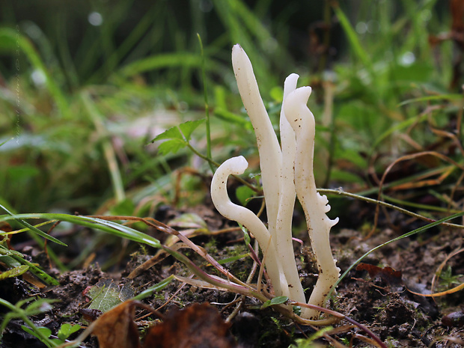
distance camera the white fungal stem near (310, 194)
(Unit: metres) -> The depth is 0.12m.
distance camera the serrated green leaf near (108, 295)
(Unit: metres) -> The depth is 0.14m.
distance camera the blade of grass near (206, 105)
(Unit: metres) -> The depth is 0.15m.
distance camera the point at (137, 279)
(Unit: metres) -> The depth is 0.15m.
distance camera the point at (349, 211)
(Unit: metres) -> The depth is 0.20m.
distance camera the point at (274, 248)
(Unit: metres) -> The depth is 0.13m.
